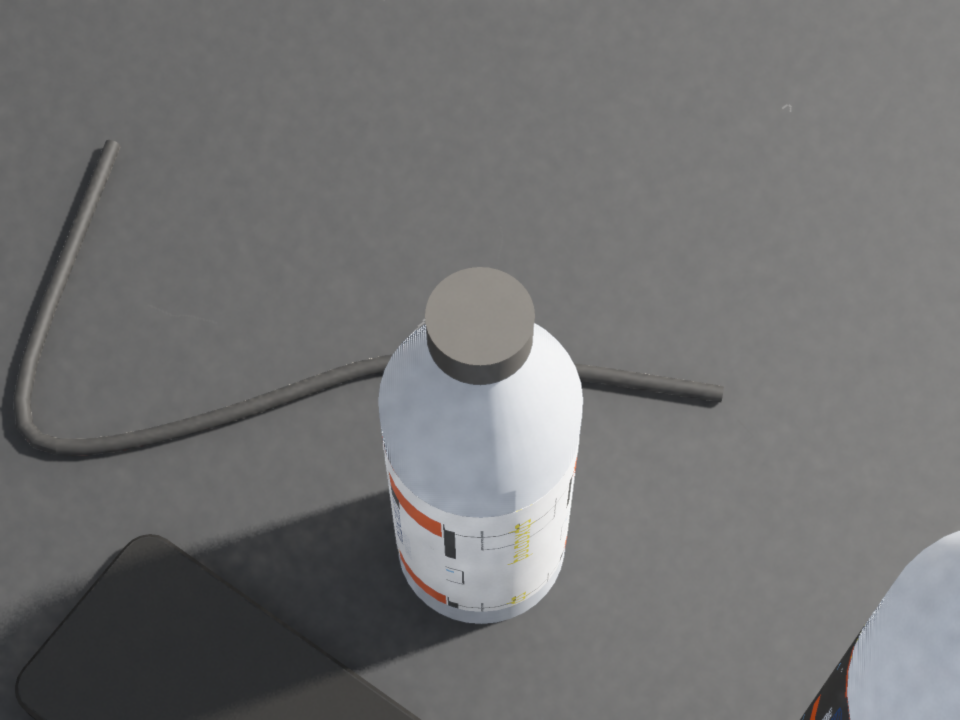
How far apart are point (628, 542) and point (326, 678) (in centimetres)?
12.2

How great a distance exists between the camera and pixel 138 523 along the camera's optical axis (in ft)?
2.120

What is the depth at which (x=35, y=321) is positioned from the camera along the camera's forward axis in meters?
0.676

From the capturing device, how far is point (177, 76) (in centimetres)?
73.1

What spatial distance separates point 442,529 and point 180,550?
5.23 inches

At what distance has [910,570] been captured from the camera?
1.442 feet

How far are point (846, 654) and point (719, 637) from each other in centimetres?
14.0

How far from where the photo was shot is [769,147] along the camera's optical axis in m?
0.716

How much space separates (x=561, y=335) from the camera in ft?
2.228

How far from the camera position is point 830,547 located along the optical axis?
2.105 feet

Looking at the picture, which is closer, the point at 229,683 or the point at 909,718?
the point at 909,718

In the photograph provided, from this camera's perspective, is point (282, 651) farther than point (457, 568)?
Yes

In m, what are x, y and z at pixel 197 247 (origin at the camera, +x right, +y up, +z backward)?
(-0.113, 0.045, -0.696)

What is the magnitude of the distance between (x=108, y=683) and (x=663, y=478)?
216mm

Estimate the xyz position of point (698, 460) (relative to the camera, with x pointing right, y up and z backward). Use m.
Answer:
(0.083, -0.038, -0.657)

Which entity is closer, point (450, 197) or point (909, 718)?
point (909, 718)

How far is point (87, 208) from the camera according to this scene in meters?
0.697
